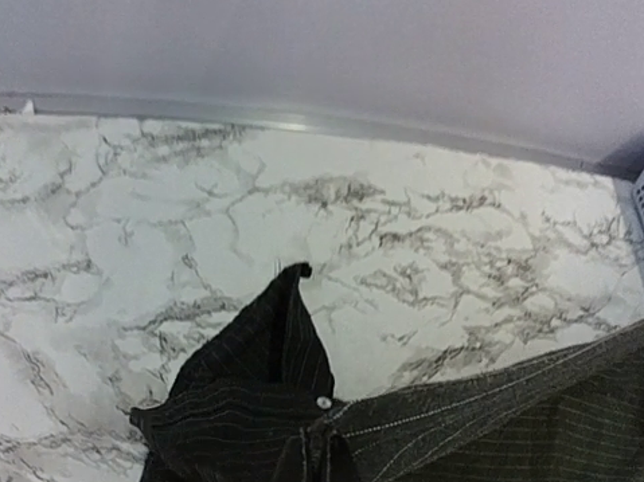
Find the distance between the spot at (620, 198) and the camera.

roughly 54.6 centimeters

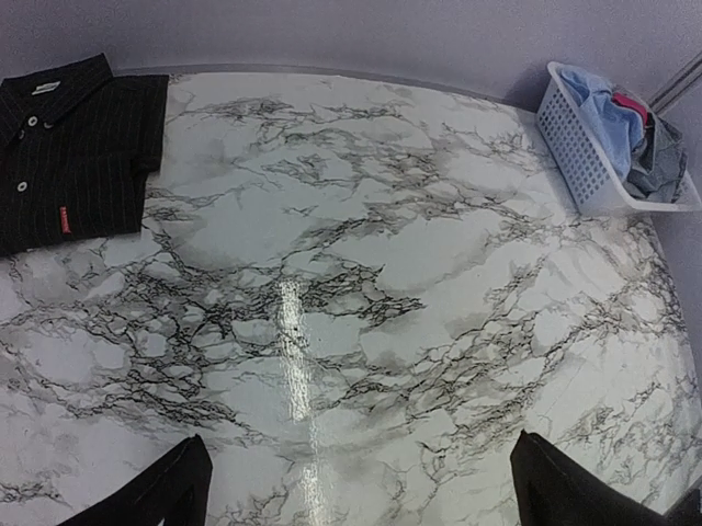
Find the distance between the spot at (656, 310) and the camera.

roughly 47.6 centimeters

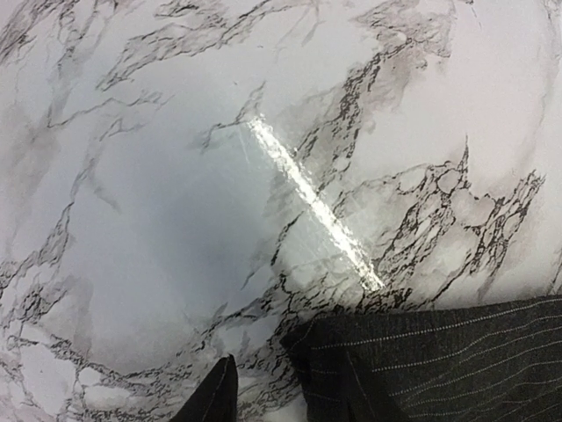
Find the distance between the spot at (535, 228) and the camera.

roughly 11.6 centimeters

